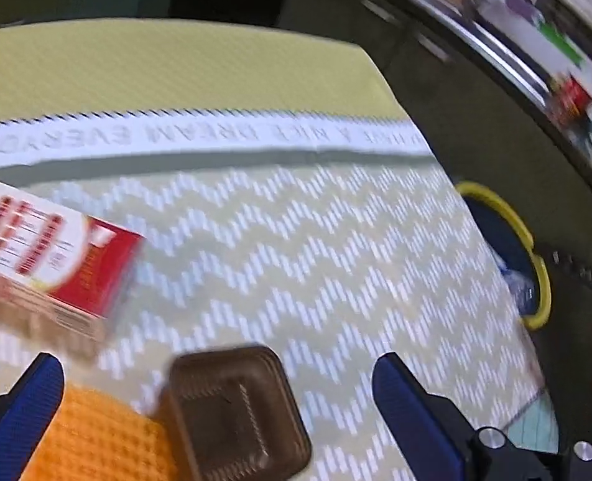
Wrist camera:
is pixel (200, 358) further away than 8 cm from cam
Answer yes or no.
Yes.

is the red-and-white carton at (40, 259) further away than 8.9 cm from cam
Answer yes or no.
Yes.

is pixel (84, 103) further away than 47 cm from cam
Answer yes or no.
No.

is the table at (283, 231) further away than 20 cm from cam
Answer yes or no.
Yes.

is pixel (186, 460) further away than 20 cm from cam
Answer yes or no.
No.

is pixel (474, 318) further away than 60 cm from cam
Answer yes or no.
No.

